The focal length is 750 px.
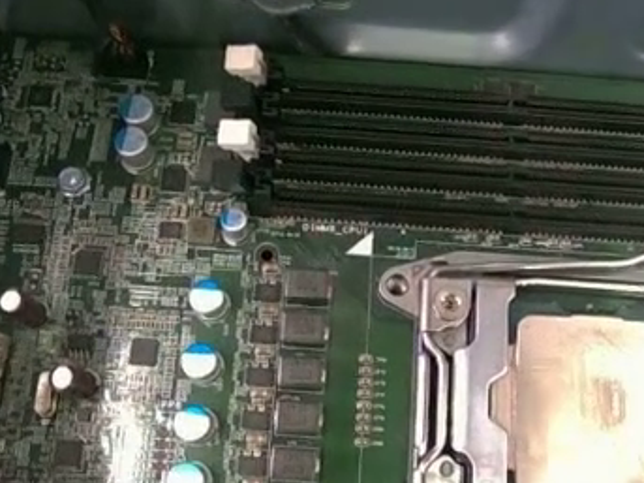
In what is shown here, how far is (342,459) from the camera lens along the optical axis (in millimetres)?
168

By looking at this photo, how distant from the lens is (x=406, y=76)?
199mm

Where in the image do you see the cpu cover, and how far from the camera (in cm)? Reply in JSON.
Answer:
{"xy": [455, 382], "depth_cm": 16.9}

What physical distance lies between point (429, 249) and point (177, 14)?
0.286ft

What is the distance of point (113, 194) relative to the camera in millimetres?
190

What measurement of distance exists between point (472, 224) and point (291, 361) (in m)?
0.056

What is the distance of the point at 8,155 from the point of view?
7.58 inches

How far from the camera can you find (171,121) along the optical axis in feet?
0.643

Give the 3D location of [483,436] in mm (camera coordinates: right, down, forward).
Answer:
(36, 44, 164)

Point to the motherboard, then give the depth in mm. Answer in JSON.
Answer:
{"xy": [329, 192], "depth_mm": 186}

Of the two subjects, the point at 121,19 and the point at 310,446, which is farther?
the point at 121,19

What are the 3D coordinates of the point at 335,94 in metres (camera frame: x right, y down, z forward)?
(0.004, -0.037, 0.194)

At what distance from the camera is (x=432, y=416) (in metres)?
0.168

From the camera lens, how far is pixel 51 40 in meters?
0.204

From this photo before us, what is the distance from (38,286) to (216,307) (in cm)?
4.5

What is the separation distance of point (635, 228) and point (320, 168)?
0.080 meters

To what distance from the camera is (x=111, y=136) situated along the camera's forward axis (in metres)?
0.195

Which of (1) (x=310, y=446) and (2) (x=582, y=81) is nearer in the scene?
(1) (x=310, y=446)

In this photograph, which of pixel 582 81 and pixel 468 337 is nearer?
pixel 468 337
